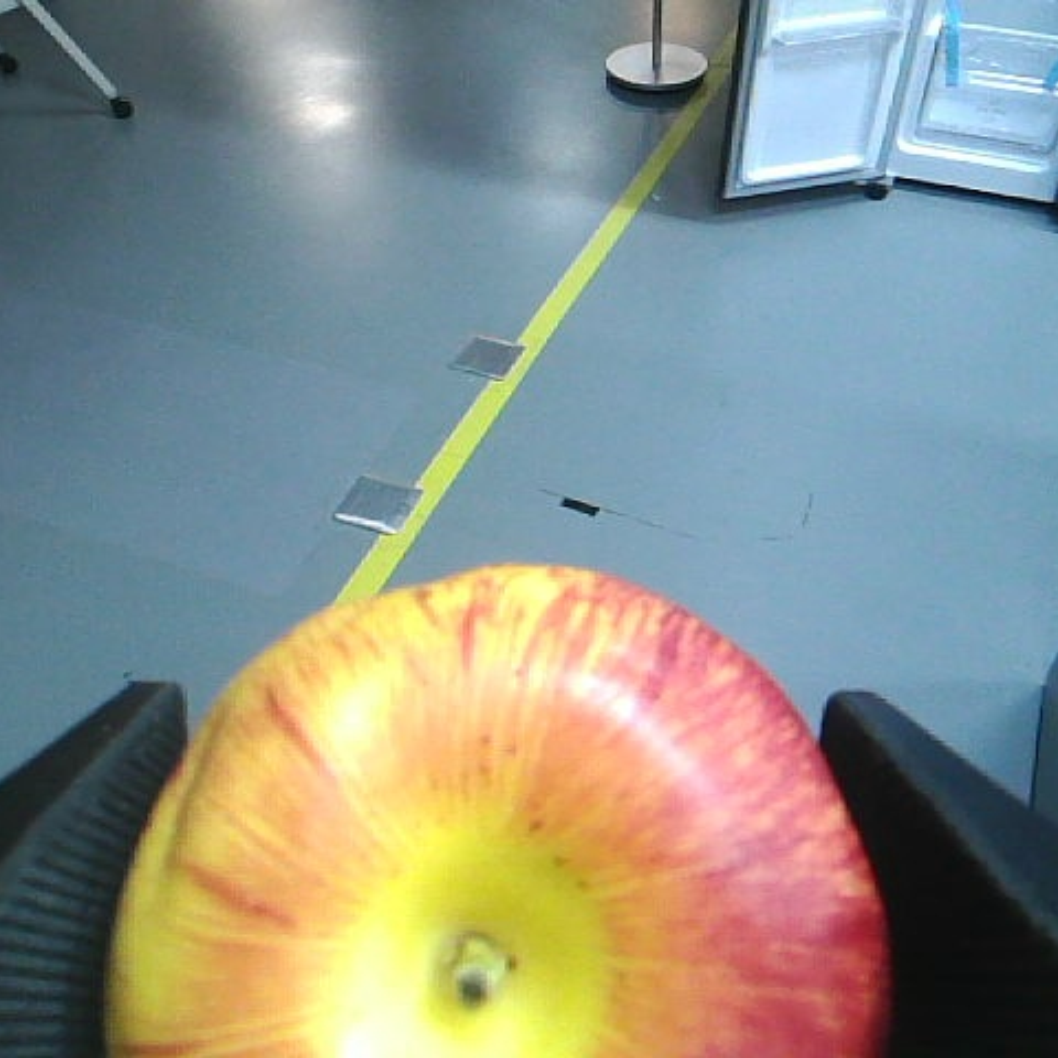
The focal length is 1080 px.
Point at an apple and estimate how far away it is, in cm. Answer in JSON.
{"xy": [503, 814], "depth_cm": 9.0}
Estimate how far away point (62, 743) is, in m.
0.106
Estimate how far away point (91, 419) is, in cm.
201.0
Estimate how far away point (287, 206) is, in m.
2.558
